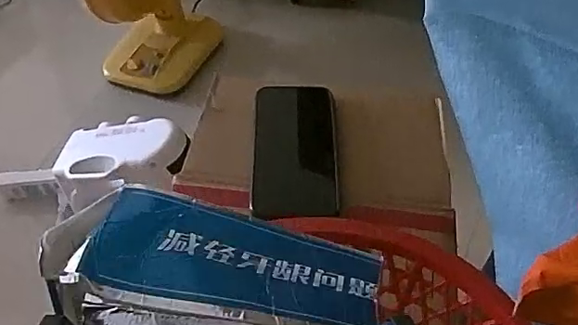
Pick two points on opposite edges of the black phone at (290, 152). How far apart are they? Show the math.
True size ≈ 7.2 cm
Opposite edges: (253, 152), (337, 152)
Apparent size = 337 - 253 = 84 px
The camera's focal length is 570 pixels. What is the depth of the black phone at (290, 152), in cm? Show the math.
Distance from the camera = focal length × true size / apparent size = 570 × 7.2 / 84 = 48.9 cm
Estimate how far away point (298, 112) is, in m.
0.499
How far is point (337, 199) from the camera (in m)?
0.454
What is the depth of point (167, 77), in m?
1.121
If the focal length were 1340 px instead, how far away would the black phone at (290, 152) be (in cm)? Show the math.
Distance from the camera = focal length × true size / apparent size = 1340 × 7.2 / 84 = 114.9 cm
